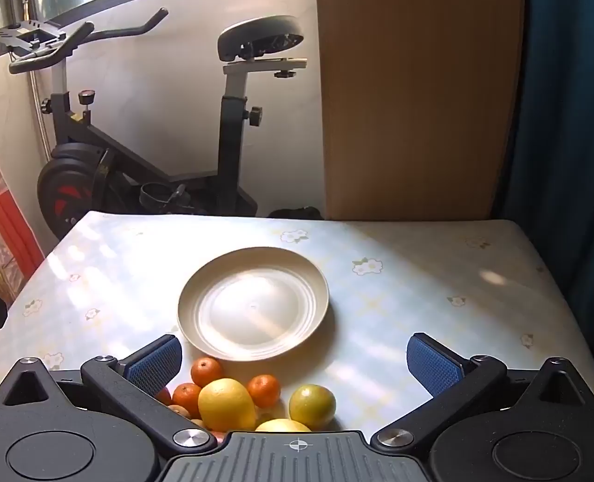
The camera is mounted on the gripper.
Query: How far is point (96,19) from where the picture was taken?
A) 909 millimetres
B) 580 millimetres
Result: A)
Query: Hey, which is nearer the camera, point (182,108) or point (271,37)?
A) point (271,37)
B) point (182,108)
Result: A)
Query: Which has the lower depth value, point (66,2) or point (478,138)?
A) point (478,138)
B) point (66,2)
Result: A)
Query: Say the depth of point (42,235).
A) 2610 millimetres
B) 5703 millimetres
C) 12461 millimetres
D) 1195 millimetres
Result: D)
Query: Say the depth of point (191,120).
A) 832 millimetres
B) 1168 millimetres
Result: B)
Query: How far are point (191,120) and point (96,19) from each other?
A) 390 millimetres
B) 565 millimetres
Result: B)
